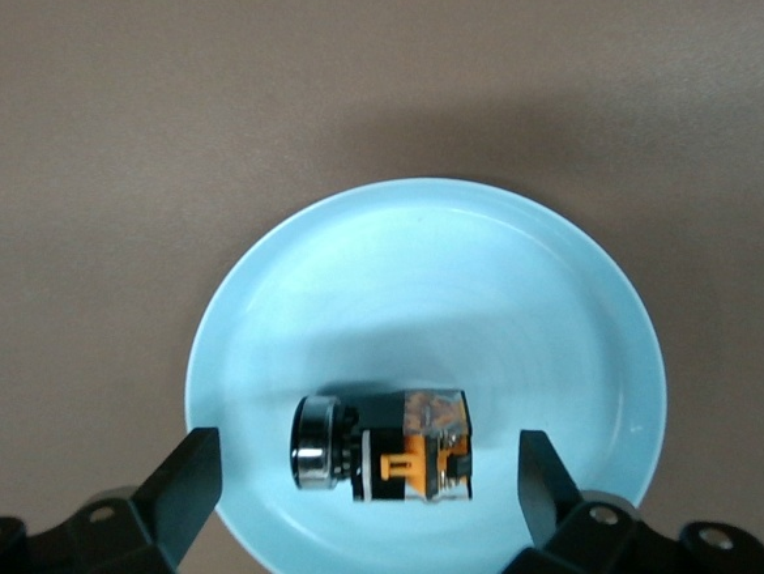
Q: Please identify which of the orange switch seen at <385, 450> and the light blue plate seen at <423, 275> is closest to the gripper fingertips.
A: the orange switch
